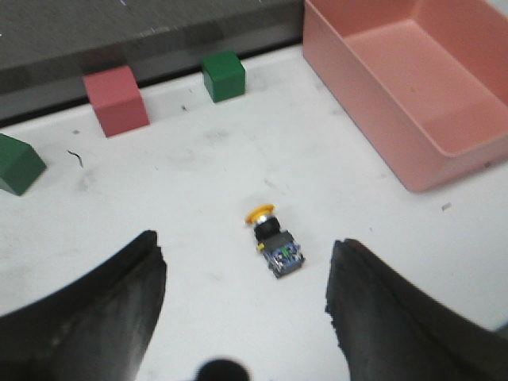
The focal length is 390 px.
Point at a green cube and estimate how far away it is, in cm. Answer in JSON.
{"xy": [21, 166], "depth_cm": 44.6}
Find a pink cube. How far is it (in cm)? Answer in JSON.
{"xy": [115, 98], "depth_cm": 47.3}
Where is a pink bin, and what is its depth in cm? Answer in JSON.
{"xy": [415, 69], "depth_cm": 59.9}
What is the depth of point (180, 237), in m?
0.44
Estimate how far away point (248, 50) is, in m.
0.60
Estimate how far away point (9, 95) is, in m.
0.49
